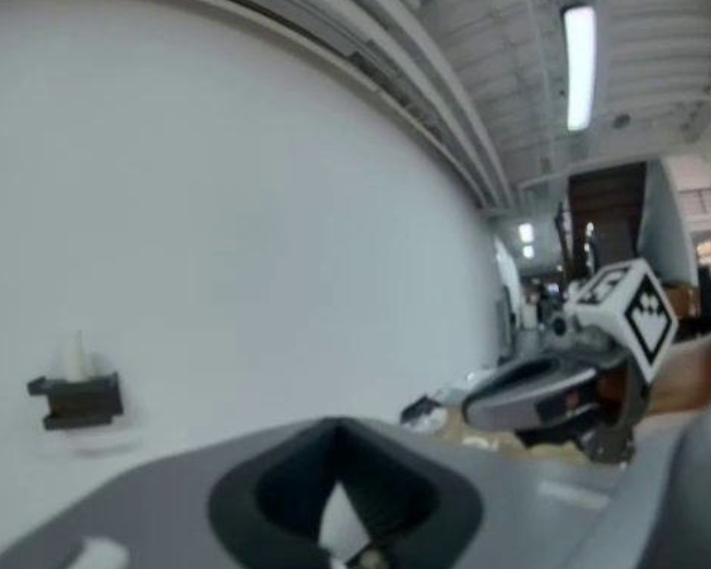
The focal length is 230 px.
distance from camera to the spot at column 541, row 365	0.17 meters
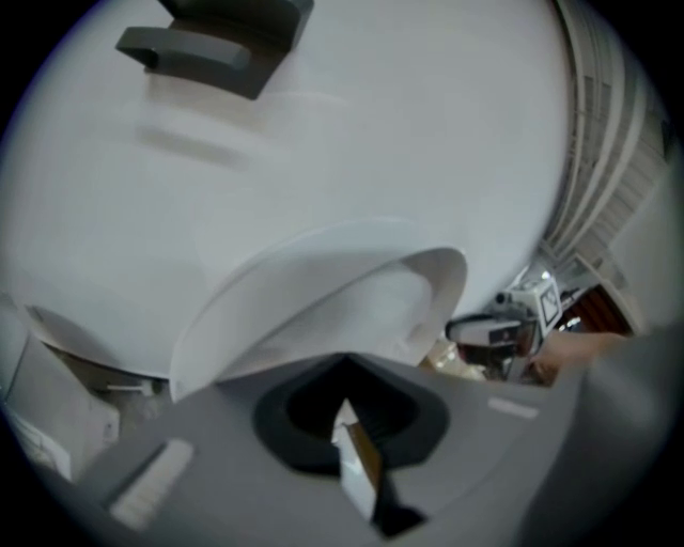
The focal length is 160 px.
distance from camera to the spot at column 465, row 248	0.53 meters
